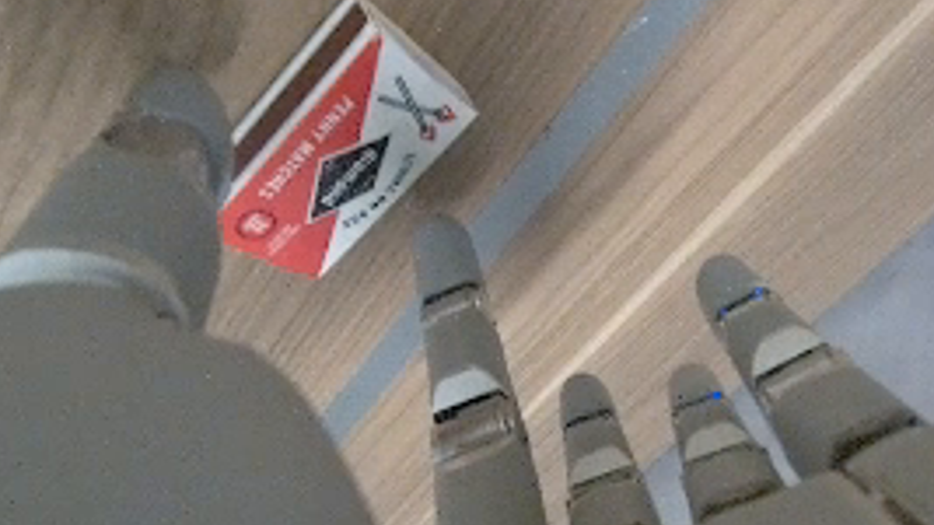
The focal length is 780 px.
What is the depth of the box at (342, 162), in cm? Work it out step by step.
Actual size ≈ 3.4 cm
Opposite edges: (266, 93), (387, 204)
Size in pixels = sqrt((387 - 266)^2 + (204 - 93)^2) = 164 px
Distance = focal length * actual size / size in pixels = 780 * 3.4 / 164 = 16.2 cm
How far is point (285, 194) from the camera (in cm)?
16.1
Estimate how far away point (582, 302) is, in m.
0.29
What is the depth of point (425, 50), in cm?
16.8
